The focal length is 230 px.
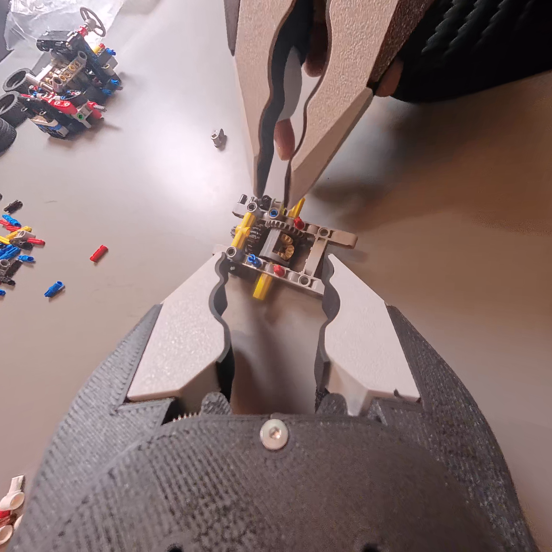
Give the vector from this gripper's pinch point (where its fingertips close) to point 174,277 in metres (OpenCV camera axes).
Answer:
(-0.076, 0.015, 0.022)

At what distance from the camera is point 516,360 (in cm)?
11.8

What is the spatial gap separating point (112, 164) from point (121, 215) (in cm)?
6.8

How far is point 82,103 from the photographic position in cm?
24.0

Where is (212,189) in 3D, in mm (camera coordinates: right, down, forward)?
(-54, -73, 195)

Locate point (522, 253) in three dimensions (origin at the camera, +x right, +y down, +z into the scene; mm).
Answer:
(142, -13, 133)

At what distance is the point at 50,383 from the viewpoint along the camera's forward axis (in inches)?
6.52

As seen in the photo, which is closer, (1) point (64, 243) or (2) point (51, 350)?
(2) point (51, 350)

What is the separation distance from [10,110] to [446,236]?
478mm

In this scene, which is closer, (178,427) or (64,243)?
(178,427)

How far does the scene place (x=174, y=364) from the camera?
6.9 centimetres

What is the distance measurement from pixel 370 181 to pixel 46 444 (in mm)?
283

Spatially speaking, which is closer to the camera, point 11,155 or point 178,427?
point 178,427

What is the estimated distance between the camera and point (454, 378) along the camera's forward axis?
0.066 metres

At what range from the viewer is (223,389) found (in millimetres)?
135

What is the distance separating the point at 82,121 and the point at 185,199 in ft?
0.552

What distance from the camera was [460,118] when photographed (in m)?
0.169

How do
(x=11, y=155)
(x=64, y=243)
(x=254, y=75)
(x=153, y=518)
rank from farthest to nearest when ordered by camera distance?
(x=11, y=155) → (x=64, y=243) → (x=254, y=75) → (x=153, y=518)

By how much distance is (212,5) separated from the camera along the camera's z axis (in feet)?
0.948

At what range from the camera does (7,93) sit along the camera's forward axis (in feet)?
0.948

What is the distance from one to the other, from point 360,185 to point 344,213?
0.99 inches

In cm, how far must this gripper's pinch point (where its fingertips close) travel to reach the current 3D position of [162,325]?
8.7

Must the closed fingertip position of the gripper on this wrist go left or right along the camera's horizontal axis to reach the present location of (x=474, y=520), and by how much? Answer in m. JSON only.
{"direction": "right", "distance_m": 0.034}

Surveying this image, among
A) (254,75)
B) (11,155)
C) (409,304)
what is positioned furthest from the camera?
(11,155)

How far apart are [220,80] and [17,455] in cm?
35.0

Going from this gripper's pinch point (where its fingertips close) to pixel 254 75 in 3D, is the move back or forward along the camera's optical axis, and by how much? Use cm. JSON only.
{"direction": "back", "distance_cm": 4.4}

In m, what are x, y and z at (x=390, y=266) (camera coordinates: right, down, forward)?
(0.072, -0.006, 0.146)
